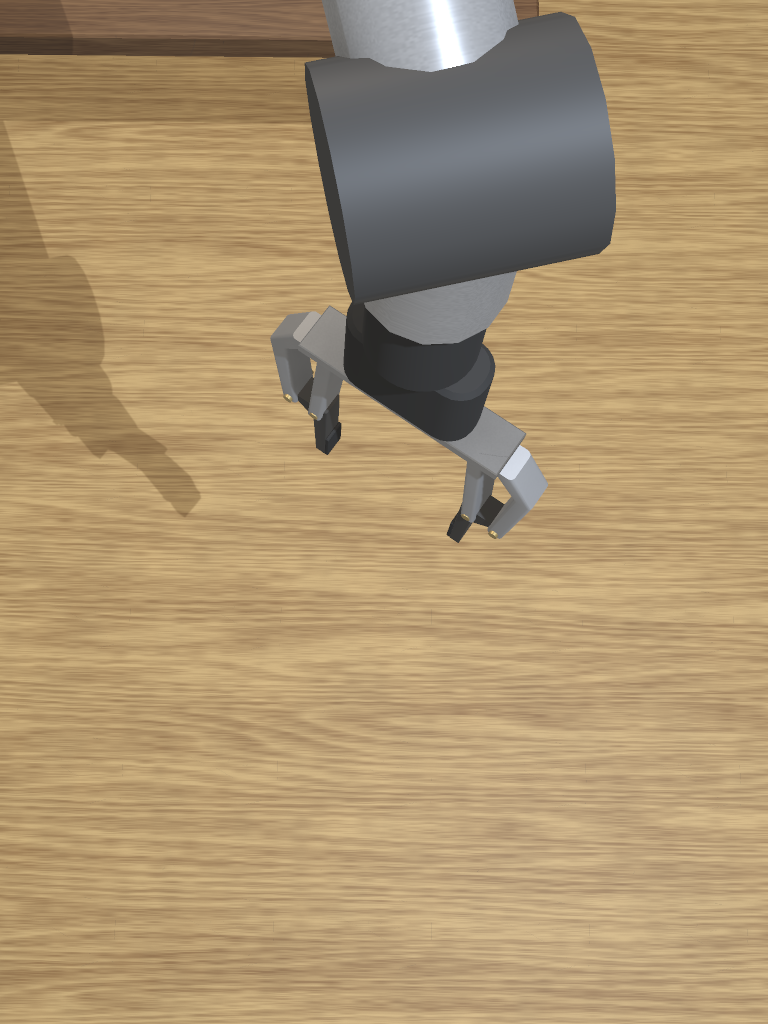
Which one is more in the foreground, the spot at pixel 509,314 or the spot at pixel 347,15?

the spot at pixel 347,15

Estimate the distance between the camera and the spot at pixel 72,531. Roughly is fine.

approximately 1.6 m

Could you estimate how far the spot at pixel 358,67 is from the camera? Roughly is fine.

approximately 0.4 m

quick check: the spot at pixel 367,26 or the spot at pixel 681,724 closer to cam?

the spot at pixel 367,26

